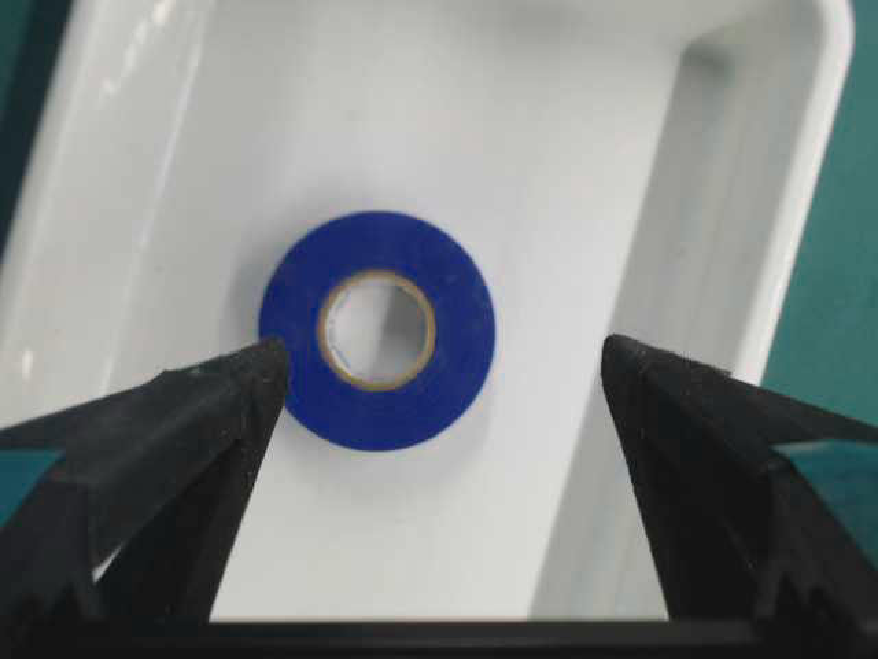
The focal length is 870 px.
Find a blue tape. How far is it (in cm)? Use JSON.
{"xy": [351, 418], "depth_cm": 27.7}
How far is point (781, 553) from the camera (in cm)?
9.5
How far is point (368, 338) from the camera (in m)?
0.288
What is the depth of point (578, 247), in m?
0.298
